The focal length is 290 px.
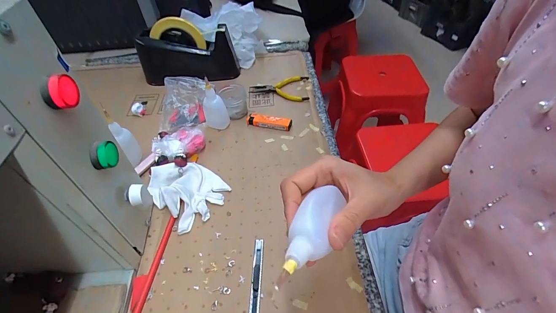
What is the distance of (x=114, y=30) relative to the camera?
0.759 meters

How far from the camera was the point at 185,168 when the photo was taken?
44.9 centimetres

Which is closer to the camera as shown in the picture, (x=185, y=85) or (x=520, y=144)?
(x=520, y=144)

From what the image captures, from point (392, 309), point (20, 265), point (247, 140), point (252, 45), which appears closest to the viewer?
point (20, 265)

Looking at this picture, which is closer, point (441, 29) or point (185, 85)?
point (185, 85)

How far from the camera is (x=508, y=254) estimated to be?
213mm

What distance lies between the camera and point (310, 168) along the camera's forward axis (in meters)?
0.250

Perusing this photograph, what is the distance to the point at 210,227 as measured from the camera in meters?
0.394

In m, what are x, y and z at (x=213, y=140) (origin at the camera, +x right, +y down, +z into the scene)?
(-0.114, -0.029, 0.513)

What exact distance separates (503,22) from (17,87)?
37.9cm

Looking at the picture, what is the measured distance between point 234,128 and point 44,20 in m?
0.626

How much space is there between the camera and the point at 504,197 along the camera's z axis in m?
0.213

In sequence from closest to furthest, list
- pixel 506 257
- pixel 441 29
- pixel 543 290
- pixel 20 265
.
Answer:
pixel 543 290
pixel 506 257
pixel 20 265
pixel 441 29

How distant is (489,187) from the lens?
0.731 ft

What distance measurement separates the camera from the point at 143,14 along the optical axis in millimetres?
726

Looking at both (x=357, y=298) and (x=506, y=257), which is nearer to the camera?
(x=506, y=257)

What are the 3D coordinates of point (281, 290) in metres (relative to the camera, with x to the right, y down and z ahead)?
(0.004, 0.155, 0.333)

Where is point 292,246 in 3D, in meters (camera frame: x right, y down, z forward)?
(0.010, 0.061, 0.196)

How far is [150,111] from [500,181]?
0.575 m

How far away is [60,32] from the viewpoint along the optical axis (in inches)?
29.82

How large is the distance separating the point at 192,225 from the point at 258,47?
0.486 meters

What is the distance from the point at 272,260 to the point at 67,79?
282 millimetres

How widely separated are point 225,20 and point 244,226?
499mm
